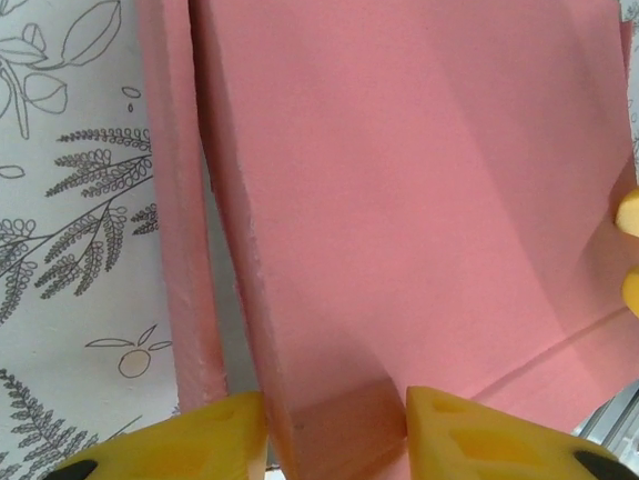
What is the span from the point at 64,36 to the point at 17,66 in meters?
0.01

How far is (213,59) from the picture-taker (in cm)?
9.4

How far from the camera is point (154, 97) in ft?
0.34

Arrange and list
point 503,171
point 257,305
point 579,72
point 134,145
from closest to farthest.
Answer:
point 257,305
point 134,145
point 503,171
point 579,72

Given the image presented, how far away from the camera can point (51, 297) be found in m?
0.11

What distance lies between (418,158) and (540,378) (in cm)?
8.1

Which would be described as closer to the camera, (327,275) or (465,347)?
(327,275)

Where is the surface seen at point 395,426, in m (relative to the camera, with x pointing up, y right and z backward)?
(-0.045, 0.018, -0.103)

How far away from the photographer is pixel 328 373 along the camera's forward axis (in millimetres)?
94

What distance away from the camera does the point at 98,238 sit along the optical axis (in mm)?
114

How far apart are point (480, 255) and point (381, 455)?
0.06 meters

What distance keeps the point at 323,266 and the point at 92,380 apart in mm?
73

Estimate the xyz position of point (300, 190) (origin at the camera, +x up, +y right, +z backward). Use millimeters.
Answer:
(11, -4, -97)

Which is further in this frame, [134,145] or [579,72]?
[579,72]

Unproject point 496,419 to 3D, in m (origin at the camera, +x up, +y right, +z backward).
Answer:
(-0.031, 0.031, -0.073)

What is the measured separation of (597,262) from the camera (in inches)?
6.44

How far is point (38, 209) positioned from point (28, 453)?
2.48 inches

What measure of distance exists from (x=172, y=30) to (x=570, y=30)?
6.21 inches

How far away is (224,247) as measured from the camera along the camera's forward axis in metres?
0.13

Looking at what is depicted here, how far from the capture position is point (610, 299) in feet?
0.55

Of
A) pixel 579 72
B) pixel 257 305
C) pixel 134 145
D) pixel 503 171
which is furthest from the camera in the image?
pixel 579 72

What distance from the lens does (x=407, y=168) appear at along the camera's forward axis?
11.5 centimetres
